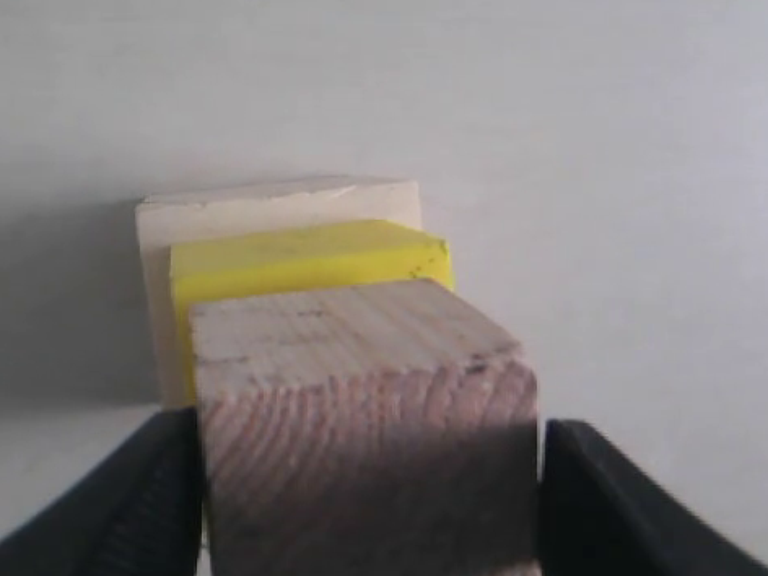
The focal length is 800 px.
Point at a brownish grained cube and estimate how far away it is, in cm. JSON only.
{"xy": [368, 412], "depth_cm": 10.5}
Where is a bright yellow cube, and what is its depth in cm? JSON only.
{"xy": [350, 253], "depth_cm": 17.0}
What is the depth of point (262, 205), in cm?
22.1
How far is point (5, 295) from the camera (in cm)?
28.3
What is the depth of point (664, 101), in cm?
32.8
